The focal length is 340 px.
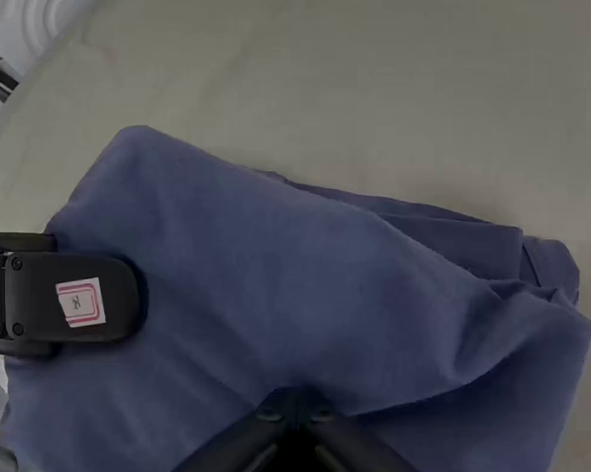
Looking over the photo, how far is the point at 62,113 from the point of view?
36.1 cm

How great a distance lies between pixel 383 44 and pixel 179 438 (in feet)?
0.845

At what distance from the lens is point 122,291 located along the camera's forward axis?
133mm

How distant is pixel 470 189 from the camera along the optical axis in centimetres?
14.9

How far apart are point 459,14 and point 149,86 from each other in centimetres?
27.9

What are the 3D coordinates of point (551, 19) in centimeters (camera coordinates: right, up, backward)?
(19.6, 16.8, -17.5)

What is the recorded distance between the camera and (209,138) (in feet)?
0.728

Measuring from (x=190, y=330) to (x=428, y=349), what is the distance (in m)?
0.089

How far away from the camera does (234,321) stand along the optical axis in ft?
0.401

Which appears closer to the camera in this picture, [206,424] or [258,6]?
[206,424]

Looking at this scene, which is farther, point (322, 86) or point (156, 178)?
point (322, 86)

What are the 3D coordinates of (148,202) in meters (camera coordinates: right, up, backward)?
(-0.067, 0.016, -0.145)

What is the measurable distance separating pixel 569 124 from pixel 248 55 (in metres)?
0.237

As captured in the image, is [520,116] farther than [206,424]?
Yes

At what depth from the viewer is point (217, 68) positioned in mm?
258

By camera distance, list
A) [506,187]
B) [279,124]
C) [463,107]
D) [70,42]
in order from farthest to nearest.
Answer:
[70,42] → [279,124] → [463,107] → [506,187]

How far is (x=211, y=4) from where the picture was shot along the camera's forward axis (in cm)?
33.8

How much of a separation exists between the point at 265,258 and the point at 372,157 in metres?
0.088

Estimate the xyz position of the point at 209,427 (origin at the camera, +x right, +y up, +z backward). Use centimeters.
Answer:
(-3.3, -7.3, -11.3)

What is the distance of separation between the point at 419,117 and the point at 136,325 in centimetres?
17.9

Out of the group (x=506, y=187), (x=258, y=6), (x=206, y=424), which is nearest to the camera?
(x=206, y=424)

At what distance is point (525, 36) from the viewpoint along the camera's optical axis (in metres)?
0.175

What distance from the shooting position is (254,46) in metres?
0.254
